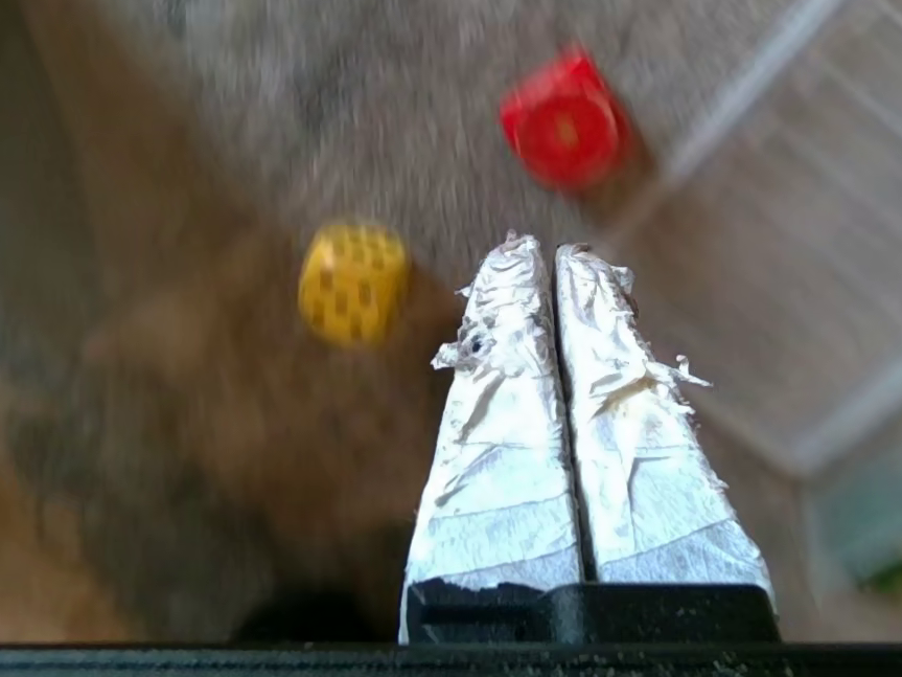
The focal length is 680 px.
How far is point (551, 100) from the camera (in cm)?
30.3
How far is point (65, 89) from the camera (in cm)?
39.7
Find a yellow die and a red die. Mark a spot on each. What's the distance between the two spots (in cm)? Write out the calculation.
Yellow die: at (353, 280), depth ≈ 35.8 cm
Red die: at (563, 121), depth ≈ 30.5 cm
Difference in the image plane ≈ 12.7 cm
Depth difference = 35.8 − 30.5 = 5.3 cm
Straight-line distance = √(difference in the image plane² + depth difference²) = √(12.7² + 5.3²) = 13.8 cm
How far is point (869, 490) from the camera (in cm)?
38.4
